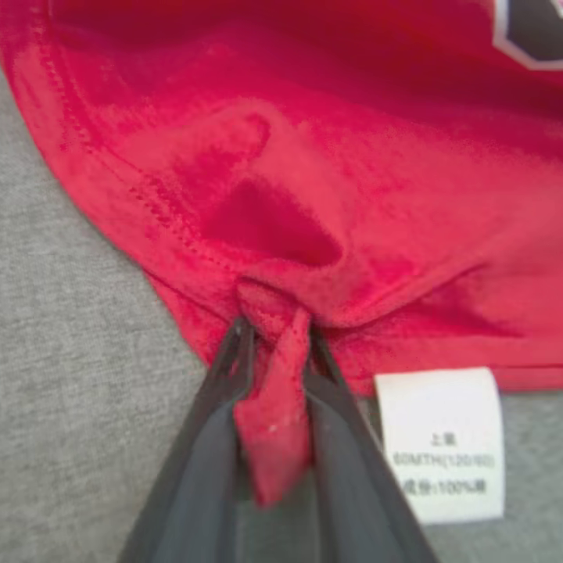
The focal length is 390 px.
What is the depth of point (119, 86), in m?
0.109
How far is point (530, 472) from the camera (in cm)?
9.0
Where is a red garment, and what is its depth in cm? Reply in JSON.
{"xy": [464, 178], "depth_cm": 11.3}
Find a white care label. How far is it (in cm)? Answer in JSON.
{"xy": [440, 405], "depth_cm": 7.9}
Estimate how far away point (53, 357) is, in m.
0.081
